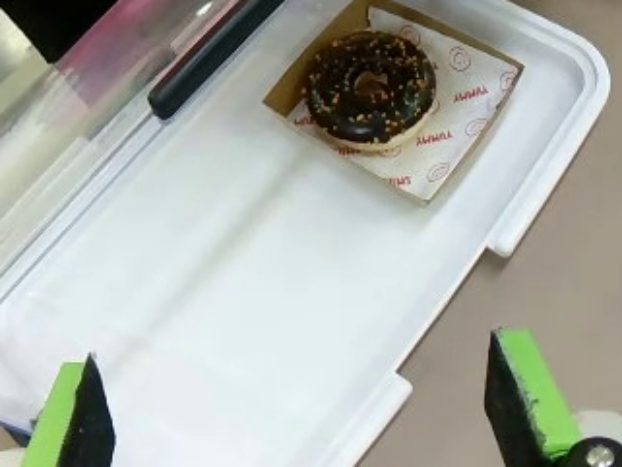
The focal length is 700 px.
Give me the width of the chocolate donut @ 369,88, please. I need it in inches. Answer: 3.6 inches
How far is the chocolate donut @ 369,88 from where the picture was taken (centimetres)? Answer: 49.3 centimetres
